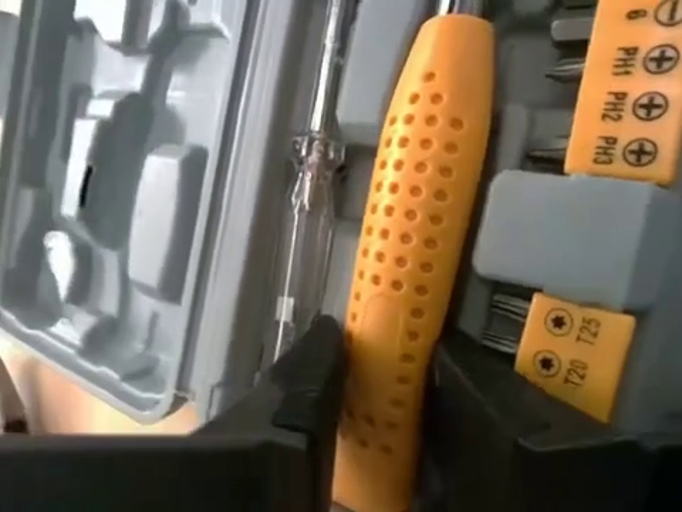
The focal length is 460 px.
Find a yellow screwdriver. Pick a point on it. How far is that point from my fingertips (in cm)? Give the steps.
Where the fingertips would meet: pixel (387, 341), depth ≈ 11.0 cm
Yellow screwdriver: pixel (431, 155), depth ≈ 7.9 cm
Forward = object depth − fingertip depth = 7.9 − 11.0 = -3.1 cm
Right of the fingertips ≈ 0.5 cm
Down from the fingertips ≈ -3.7 cm
Total distance = √(forward² + right² + down²) = √((-3.1)² + 0.5² + (-3.7)²) = 4.9 cm
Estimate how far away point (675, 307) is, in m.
0.063
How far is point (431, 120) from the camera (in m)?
0.079
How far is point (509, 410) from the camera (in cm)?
6.4
